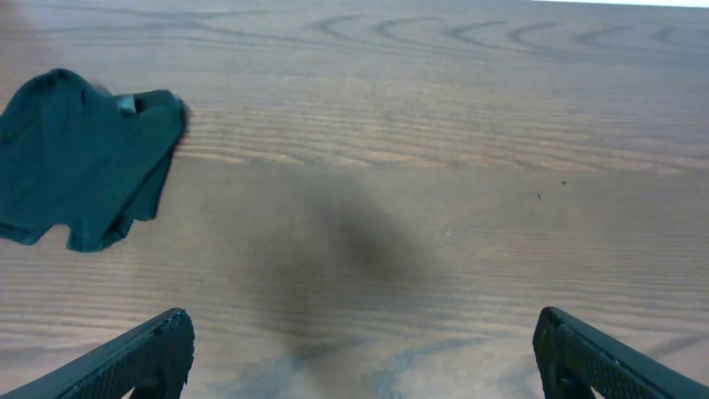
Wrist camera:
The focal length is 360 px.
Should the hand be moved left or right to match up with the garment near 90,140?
Left, as far as I can tell.
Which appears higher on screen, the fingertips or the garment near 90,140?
The garment near 90,140 is higher in the photo.
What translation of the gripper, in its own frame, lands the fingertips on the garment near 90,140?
Move 272 mm to the left, 33 mm down and 281 mm forward.
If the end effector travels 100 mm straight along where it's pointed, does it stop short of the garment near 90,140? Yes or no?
yes
